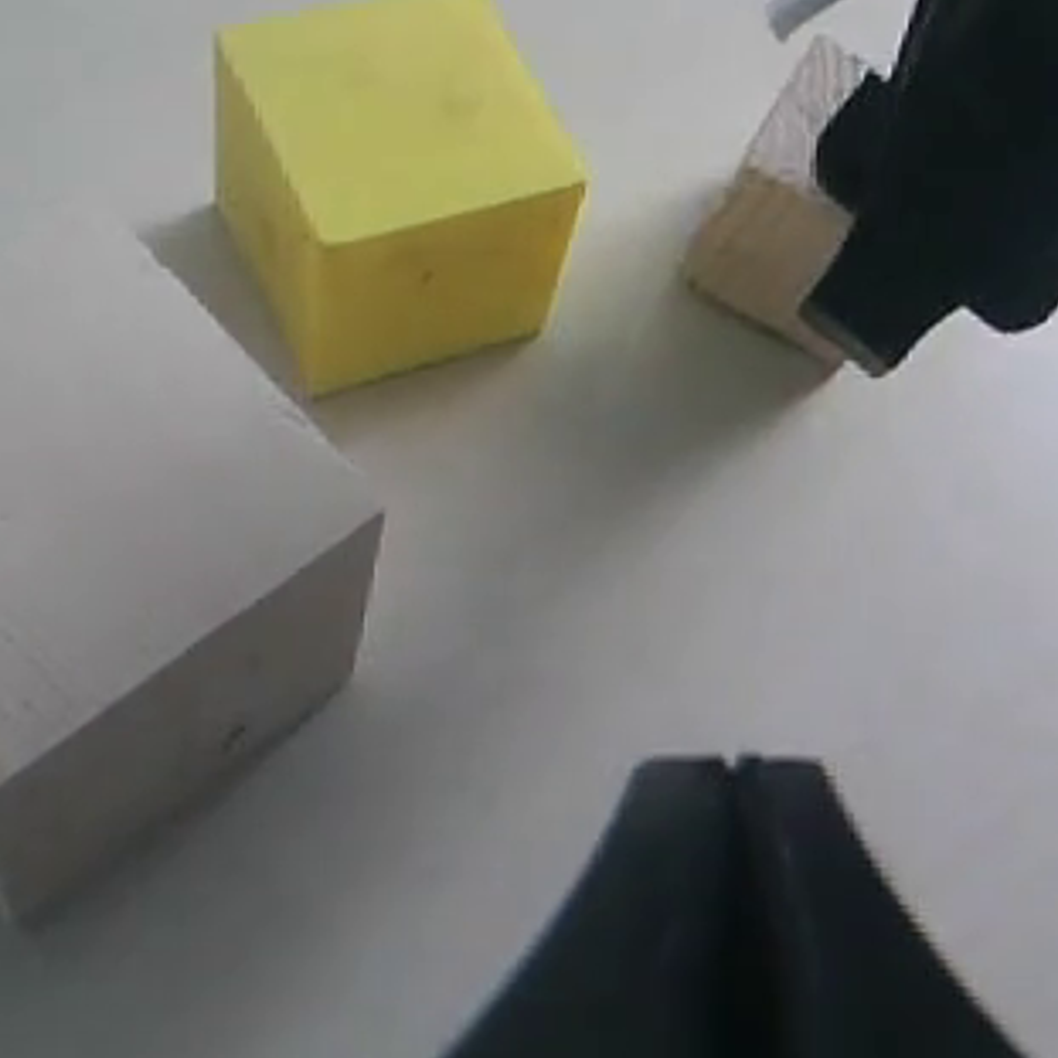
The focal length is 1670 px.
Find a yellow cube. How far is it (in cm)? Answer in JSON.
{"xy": [399, 158], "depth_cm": 34.8}
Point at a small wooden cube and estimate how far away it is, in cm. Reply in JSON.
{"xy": [28, 515], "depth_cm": 26.9}
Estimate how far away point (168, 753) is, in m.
0.30
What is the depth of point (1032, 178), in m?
0.29
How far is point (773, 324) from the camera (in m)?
0.42
